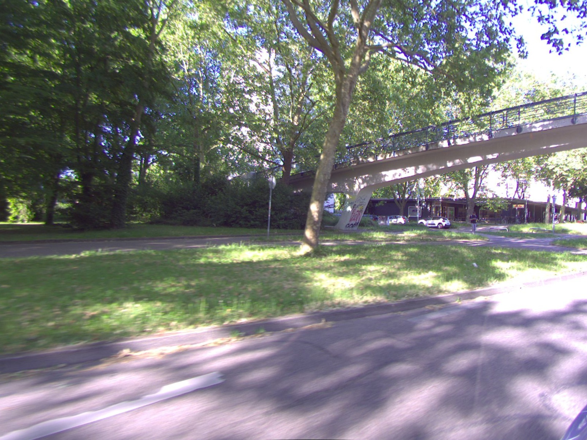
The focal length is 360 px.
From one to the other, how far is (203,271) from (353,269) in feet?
11.2

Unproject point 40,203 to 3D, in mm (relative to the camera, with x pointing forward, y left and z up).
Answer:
(25405, 17004, 1074)

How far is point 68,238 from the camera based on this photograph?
44.9 feet

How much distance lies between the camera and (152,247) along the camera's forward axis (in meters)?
12.6

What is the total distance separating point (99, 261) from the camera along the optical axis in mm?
8954

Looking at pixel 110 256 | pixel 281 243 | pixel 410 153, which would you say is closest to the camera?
pixel 110 256

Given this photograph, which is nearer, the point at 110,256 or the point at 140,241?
the point at 110,256

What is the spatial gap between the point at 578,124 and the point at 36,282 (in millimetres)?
19800

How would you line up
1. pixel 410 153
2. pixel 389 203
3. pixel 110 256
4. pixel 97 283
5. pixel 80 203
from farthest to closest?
pixel 389 203 > pixel 410 153 > pixel 80 203 > pixel 110 256 > pixel 97 283

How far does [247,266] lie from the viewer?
8810mm

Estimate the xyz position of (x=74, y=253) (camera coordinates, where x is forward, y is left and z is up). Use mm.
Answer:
(9830, 5713, -855)

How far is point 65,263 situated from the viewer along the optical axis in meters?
8.66

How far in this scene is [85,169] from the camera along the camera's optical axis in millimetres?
16870

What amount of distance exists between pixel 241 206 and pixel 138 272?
49.5ft

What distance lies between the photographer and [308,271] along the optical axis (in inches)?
321

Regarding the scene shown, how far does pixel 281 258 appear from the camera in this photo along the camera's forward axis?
10204 millimetres

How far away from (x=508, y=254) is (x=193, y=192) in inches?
842

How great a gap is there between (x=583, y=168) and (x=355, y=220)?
36776mm

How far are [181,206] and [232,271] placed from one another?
1969cm

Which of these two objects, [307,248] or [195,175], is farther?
[195,175]

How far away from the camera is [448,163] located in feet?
65.5

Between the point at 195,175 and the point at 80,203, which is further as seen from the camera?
the point at 195,175

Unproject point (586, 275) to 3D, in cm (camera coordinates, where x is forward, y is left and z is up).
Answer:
(954, -799, -145)
